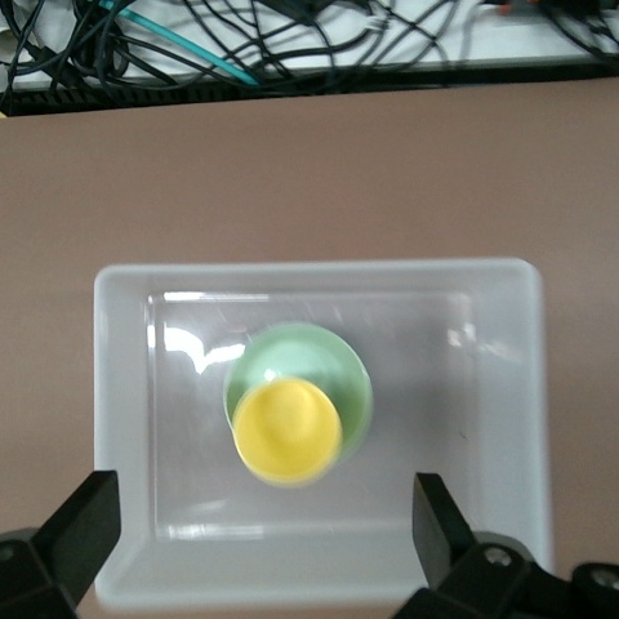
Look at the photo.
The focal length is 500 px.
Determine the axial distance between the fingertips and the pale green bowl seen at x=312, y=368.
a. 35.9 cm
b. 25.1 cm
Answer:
b.
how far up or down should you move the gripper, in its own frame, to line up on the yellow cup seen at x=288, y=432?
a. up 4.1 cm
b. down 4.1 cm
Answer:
b.
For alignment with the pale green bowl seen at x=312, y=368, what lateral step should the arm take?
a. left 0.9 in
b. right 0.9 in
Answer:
b.
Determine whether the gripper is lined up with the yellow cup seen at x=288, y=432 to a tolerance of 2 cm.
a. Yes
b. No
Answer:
b.
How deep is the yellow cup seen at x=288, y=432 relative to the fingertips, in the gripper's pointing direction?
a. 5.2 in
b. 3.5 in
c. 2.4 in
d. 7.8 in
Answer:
d.
